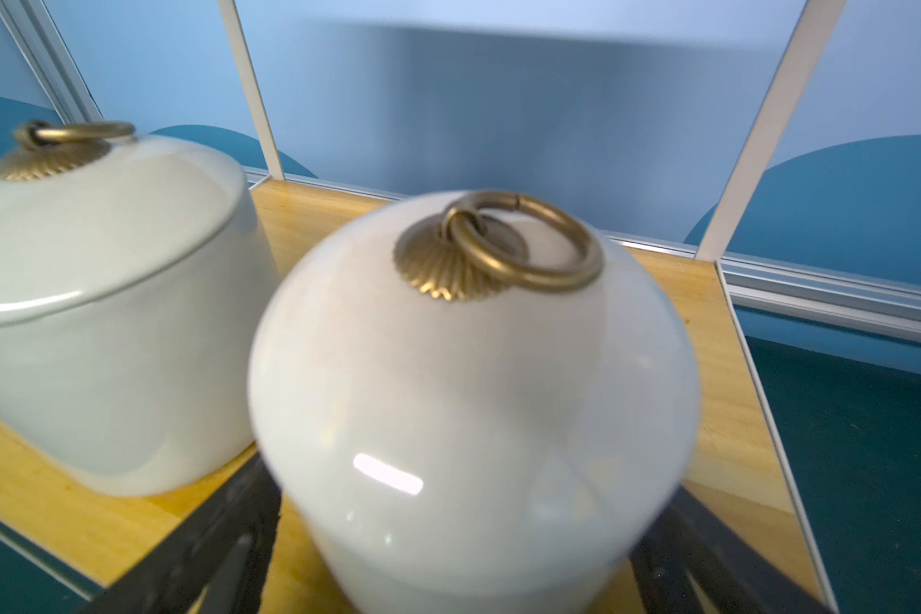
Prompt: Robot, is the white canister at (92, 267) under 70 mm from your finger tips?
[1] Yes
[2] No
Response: [2]

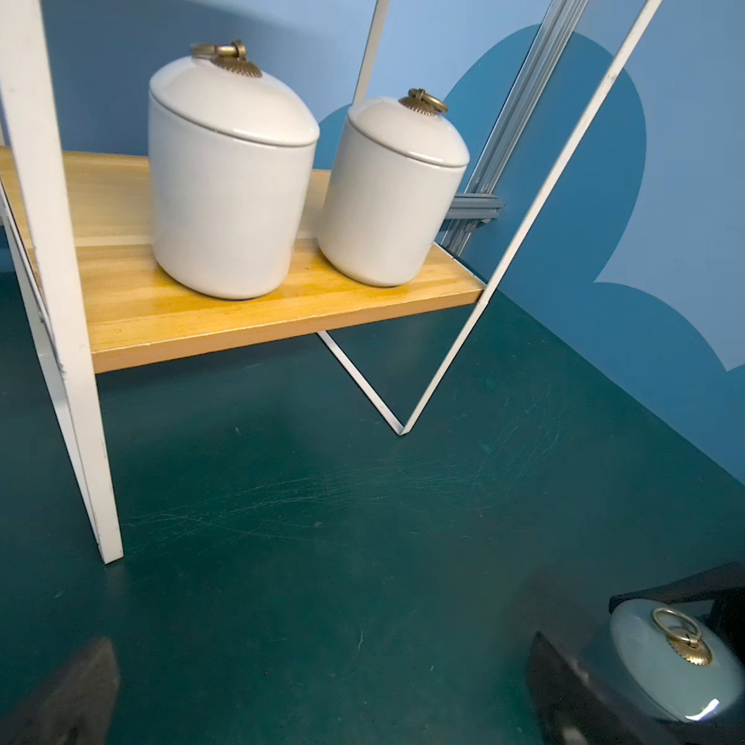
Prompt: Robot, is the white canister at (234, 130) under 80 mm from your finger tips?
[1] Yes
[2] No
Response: [2]

